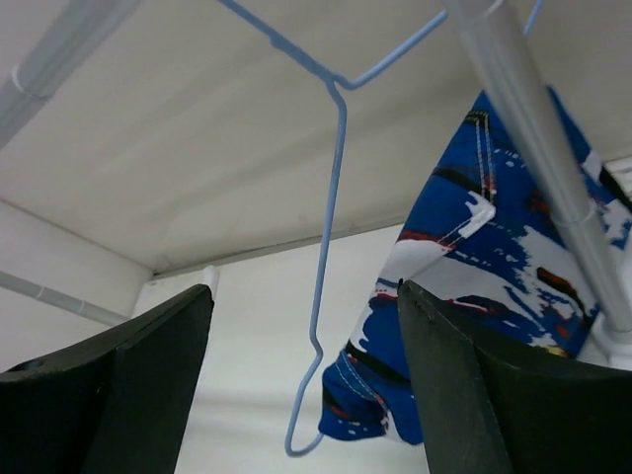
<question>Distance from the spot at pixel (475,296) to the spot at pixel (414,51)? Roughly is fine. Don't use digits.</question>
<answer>Twenty-eight centimetres.</answer>
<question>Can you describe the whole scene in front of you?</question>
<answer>I see a light blue hanger in the middle of the view, with grey poles around it and pale, plain surfaces behind. To the right there is a piece of fabric patterned in blue and white, partly hidden by a pole. My two dark gripper fingers reach in from the bottom of the view.</answer>
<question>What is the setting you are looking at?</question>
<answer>Indoors, at a rack of grey poles</answer>
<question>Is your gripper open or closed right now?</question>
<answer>My gripper is open, with a wide gap between its two dark fingers.</answer>
